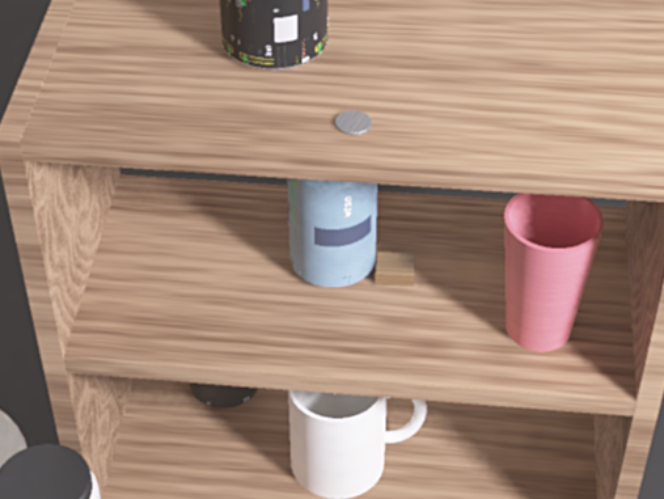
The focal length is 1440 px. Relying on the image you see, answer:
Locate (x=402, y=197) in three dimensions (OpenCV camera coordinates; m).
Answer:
(0.059, -0.044, 1.208)

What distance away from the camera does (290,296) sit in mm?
1125

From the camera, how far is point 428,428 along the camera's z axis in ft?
4.26

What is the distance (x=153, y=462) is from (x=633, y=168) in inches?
21.82

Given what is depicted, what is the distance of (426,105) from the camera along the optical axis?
37.72 inches

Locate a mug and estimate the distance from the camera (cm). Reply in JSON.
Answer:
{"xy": [342, 444], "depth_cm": 119.1}

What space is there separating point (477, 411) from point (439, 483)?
9.0cm

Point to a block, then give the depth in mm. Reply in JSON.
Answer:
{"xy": [394, 269], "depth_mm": 1127}

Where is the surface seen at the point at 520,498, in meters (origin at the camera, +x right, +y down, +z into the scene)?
(0.163, 0.215, 1.243)

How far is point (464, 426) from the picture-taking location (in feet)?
4.26

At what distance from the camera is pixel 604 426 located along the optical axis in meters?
1.23

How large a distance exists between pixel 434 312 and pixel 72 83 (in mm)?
331

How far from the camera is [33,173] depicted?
96.8 cm

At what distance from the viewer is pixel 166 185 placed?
1.22 meters

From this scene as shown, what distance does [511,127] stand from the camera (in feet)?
3.09
